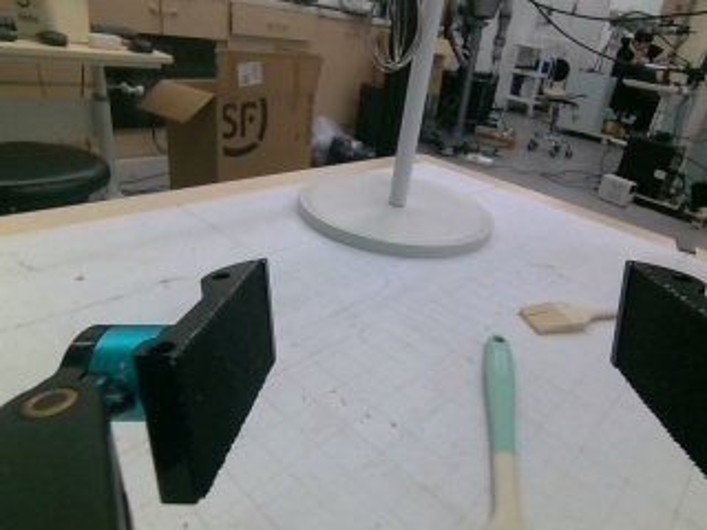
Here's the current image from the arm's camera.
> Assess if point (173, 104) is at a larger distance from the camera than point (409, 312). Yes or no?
Yes
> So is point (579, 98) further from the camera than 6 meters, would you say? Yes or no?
No
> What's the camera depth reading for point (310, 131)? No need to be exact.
2.1 meters
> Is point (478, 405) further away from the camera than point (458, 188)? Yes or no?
No
